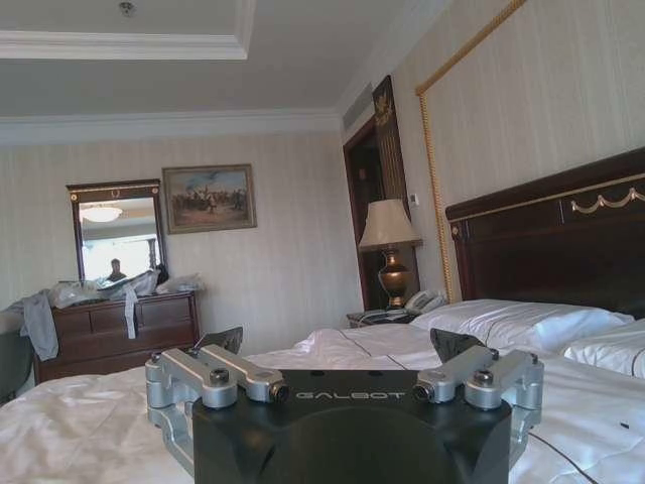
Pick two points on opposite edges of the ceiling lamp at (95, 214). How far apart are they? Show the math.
Physical size ≈ 32.2 cm
Edge pixels: (80, 214), (120, 214)
Size in pixels = 120 − 80 = 40 px
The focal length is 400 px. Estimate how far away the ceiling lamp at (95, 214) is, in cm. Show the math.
Depth = focal length × physical size / size in pixels = 400 × 32.2 / 40 = 322.0 cm
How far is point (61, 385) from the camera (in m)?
1.493
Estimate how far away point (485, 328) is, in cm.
148.4
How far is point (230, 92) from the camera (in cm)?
335.3
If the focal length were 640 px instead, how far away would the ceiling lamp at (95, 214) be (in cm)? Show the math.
Depth = focal length × physical size / size in pixels = 640 × 32.2 / 40 = 515.2 cm
